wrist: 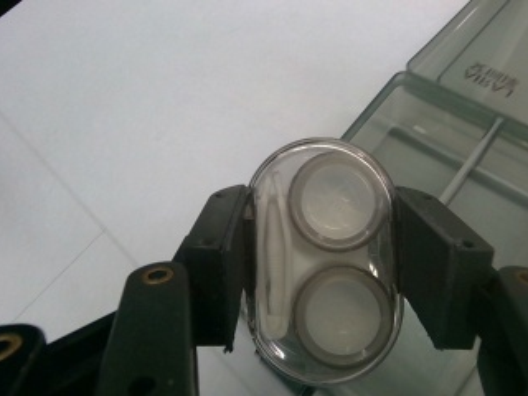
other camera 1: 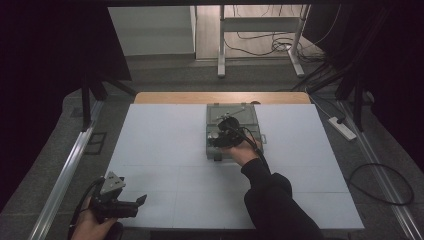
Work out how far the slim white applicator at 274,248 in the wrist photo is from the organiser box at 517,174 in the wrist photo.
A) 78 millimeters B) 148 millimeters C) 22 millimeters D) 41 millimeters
B
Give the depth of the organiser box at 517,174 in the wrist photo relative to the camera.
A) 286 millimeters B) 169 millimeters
B
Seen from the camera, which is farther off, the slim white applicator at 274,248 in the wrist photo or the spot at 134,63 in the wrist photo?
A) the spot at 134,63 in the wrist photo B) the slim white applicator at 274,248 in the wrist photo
A
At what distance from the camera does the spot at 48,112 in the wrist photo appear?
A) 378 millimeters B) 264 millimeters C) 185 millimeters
B
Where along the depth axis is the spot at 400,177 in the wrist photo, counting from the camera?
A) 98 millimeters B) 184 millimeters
B
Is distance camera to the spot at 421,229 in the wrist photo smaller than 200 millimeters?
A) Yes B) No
A
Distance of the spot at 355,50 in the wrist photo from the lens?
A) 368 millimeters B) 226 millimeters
B
